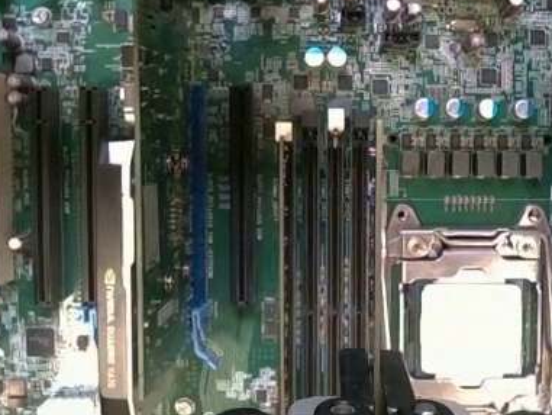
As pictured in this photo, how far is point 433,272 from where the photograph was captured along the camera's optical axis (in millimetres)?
234

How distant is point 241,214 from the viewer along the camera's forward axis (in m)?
0.241

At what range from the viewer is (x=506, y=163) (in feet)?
0.749

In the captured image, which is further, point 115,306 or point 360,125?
point 360,125

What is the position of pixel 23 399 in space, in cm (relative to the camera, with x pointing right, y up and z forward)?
(-10.7, -8.2, 25.4)

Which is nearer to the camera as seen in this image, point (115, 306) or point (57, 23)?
point (115, 306)

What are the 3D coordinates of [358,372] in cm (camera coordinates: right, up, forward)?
(2.0, -3.9, 13.5)

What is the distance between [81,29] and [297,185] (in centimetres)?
11.1

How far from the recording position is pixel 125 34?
242mm

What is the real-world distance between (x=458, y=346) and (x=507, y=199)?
0.214 ft

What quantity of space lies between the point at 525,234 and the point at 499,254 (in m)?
0.014

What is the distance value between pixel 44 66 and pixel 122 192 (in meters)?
0.100

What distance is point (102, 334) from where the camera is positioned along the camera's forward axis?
7.02 inches

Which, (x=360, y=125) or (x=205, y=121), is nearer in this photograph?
(x=360, y=125)

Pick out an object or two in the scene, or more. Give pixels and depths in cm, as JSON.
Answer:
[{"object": "motherboard", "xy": [474, 41], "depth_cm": 22.1}]

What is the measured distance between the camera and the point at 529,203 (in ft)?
0.768

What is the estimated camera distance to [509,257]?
0.233m

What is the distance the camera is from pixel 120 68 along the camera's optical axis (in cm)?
24.4
